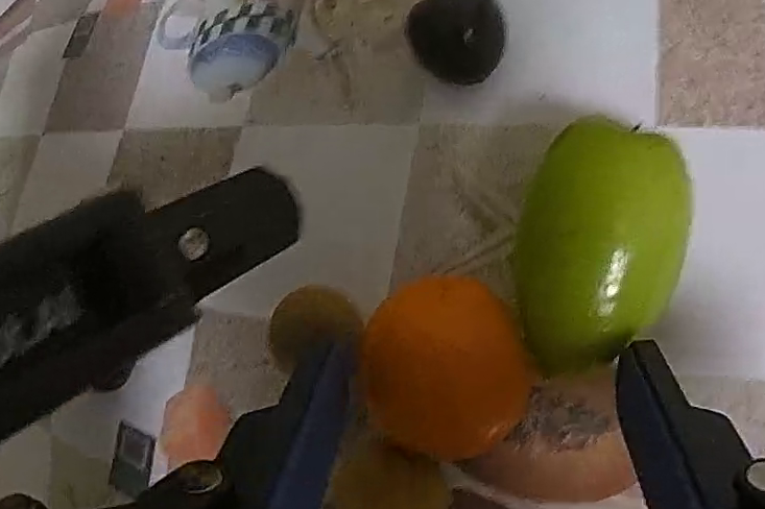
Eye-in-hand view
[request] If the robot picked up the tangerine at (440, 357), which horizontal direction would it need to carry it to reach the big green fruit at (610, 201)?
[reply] right
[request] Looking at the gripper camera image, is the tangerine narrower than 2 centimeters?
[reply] no
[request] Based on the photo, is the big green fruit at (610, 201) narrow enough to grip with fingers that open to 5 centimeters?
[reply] yes
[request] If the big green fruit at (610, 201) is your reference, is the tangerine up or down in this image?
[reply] down
